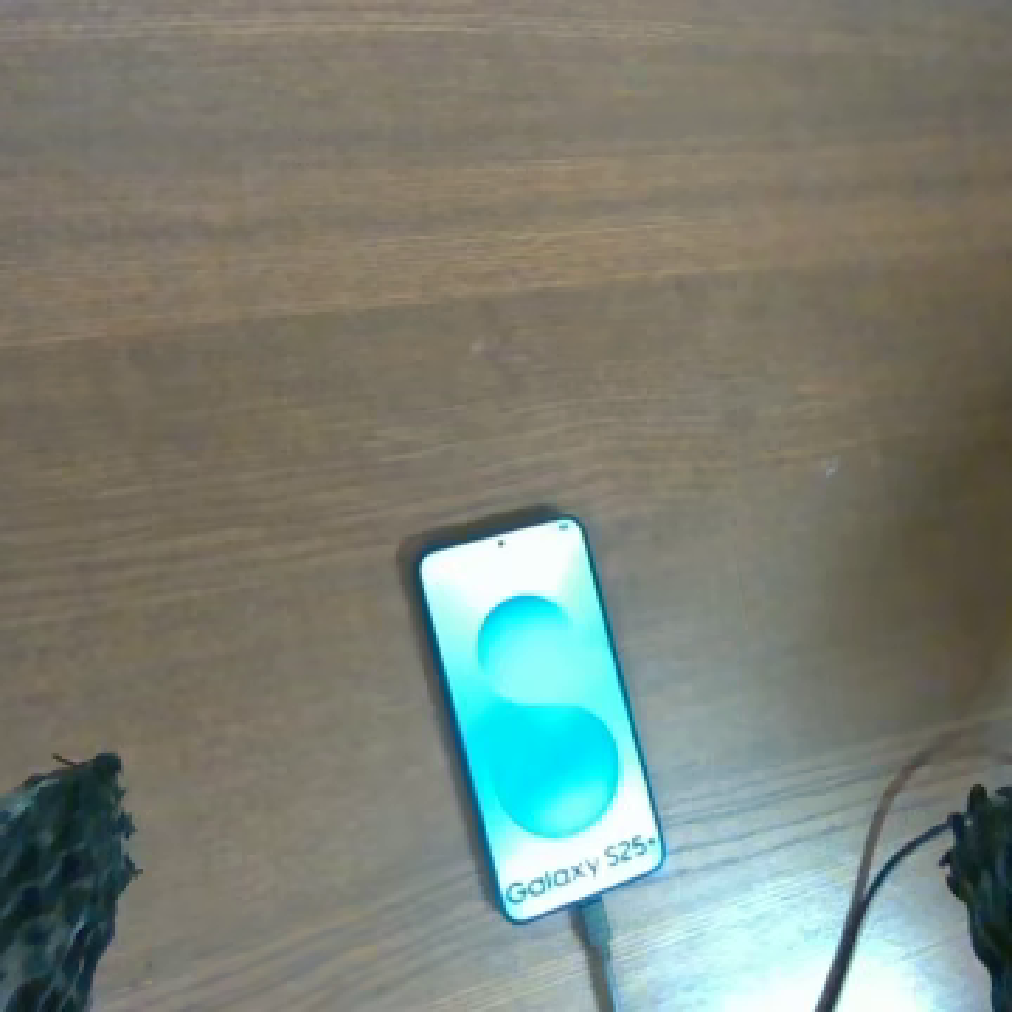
Does the phone @ (515, 614) fit in 100 mm of space side to side? Return a boolean.
Answer:
true
What's your best estimate of how long the phone @ (515, 614) is (millimeters)?
Answer:
Approximately 158 mm.
